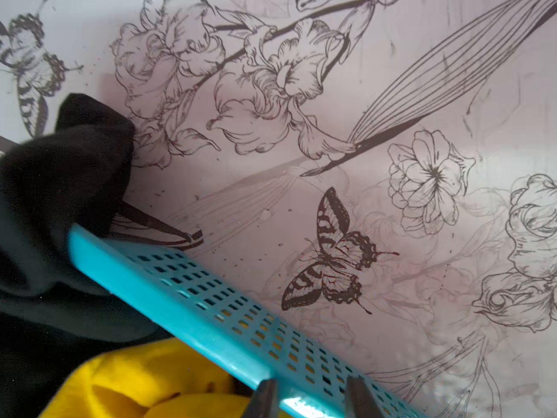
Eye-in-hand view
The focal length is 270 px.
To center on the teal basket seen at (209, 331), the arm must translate left.
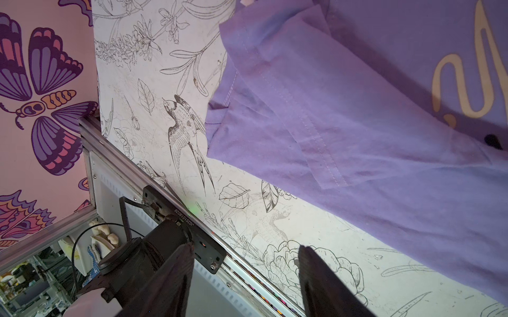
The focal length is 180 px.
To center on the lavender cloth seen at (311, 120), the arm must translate right.
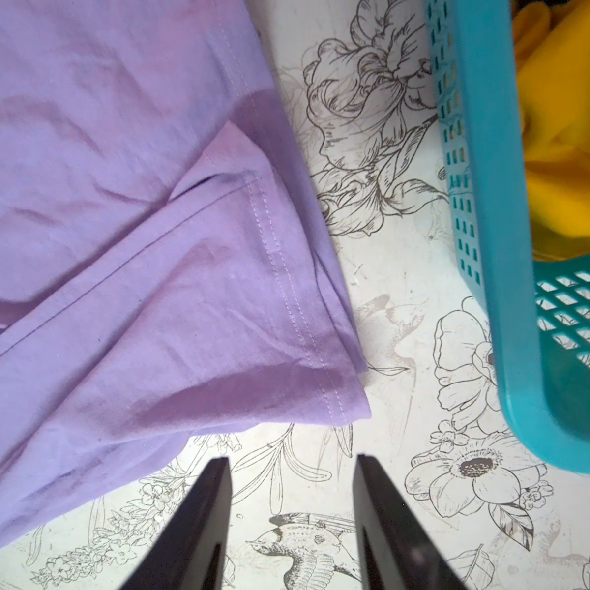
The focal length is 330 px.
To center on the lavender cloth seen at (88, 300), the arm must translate left.
